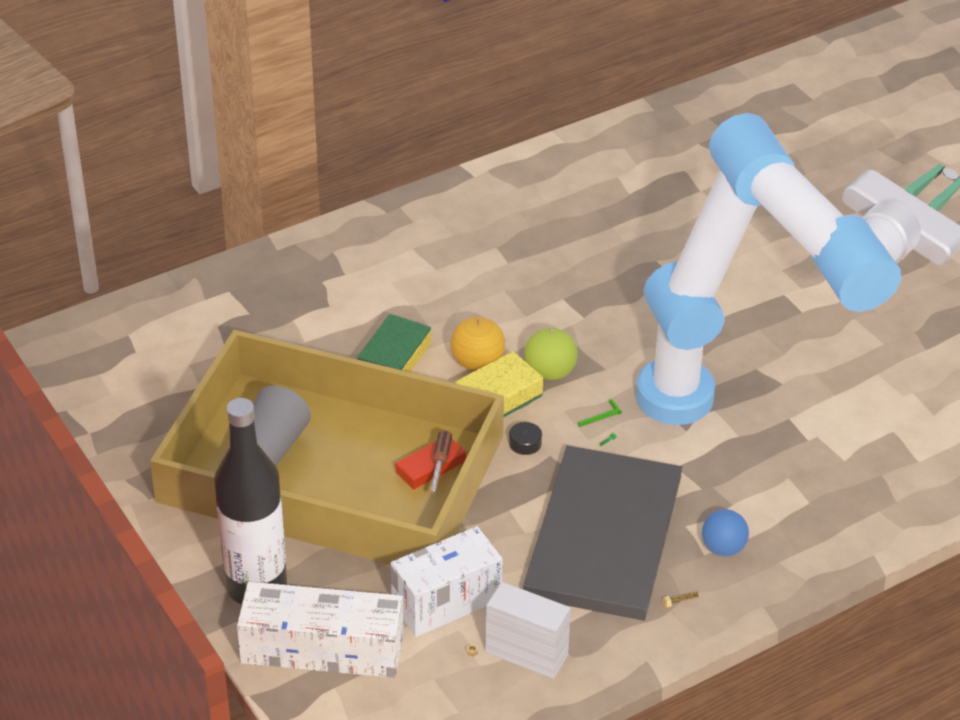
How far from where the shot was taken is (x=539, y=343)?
9.555ft

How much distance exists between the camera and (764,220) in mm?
3205

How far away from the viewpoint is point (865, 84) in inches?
136.10

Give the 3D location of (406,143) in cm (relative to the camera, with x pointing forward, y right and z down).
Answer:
(449.0, -15.1, -44.6)

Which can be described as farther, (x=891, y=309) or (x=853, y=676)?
(x=853, y=676)

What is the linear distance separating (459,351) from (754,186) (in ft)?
1.641

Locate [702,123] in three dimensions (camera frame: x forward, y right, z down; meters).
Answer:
(3.377, 0.345, -0.366)

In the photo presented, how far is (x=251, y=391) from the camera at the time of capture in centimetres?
292.4

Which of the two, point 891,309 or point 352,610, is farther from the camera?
point 891,309

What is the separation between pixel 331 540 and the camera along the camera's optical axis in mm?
2711

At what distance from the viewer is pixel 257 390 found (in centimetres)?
292.6

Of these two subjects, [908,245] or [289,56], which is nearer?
[908,245]

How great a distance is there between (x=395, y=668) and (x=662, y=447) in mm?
514

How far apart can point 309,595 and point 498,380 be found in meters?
0.467

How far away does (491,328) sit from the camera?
2.928m

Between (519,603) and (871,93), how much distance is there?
127.5cm

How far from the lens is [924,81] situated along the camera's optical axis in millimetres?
3465

